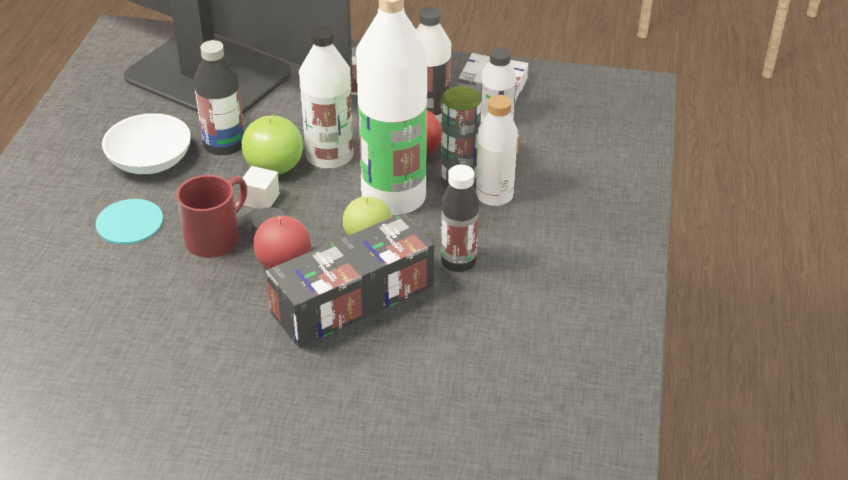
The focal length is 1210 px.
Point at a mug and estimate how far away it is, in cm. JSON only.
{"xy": [212, 223], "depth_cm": 153.1}
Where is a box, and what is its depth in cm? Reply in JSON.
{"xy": [350, 279], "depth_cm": 143.4}
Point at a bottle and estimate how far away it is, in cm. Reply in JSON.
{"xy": [498, 79], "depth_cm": 172.3}
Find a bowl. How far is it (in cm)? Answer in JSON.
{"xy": [146, 143], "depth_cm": 174.1}
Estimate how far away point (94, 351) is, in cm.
144.5
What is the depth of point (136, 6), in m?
3.643
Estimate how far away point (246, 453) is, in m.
1.333
